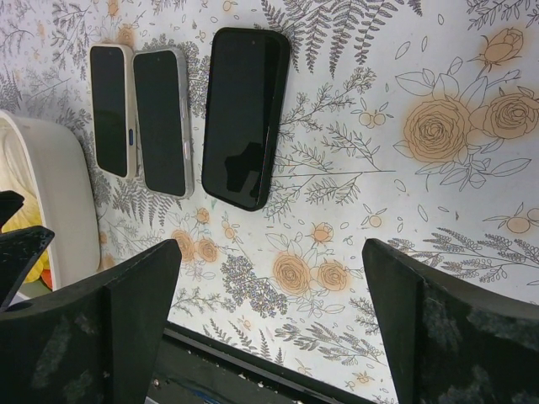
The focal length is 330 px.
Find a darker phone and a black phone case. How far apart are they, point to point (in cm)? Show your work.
Darker phone: at (249, 61), depth ≈ 27.0 cm
Black phone case: at (270, 147), depth ≈ 28.1 cm
Gap across the image ≈ 7.2 cm
Depth gap = 28.1 - 27.0 = 1.1 cm
Straight-line distance = √(gap across the image² + depth gap²) = √(7.2² + 1.1²) = 7.3 cm
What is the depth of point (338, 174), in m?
0.261
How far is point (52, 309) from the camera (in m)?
0.072
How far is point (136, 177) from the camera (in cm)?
40.7
